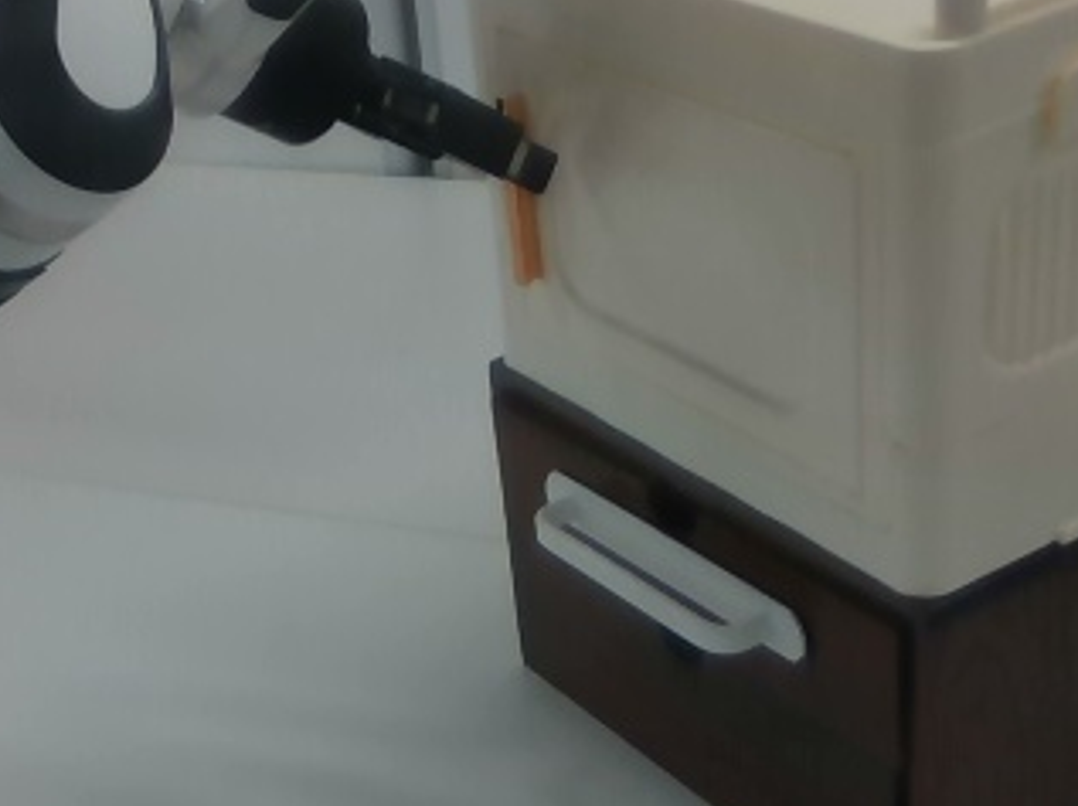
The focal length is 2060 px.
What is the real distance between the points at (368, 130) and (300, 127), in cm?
4.1
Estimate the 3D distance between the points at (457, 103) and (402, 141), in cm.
4.8
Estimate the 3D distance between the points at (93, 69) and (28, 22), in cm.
2.9
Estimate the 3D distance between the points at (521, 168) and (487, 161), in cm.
4.1
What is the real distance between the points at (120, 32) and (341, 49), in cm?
14.8
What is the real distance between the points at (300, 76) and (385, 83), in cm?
4.5
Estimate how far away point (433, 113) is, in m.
0.920
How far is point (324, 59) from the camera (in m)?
0.913
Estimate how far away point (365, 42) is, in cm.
92.6
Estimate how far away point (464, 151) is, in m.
0.938
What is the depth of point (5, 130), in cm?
77.7
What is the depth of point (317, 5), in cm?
91.0
